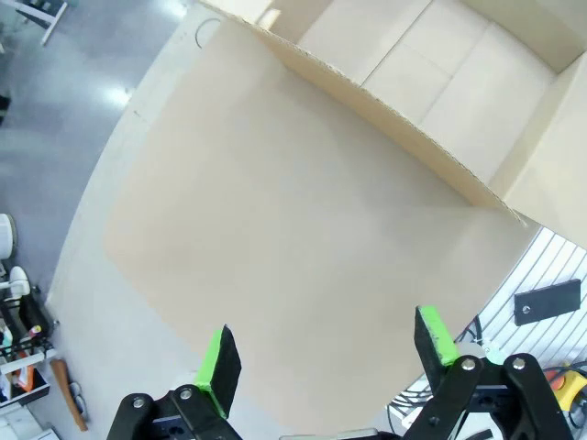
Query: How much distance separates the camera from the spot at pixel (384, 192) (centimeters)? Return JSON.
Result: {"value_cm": 43.2}
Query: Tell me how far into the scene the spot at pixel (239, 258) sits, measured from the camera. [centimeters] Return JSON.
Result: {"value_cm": 50.1}
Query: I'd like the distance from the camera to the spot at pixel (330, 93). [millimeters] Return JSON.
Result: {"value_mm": 436}
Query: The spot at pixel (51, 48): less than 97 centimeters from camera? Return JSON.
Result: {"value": false}
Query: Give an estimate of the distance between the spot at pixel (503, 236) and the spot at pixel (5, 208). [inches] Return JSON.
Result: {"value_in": 136.0}
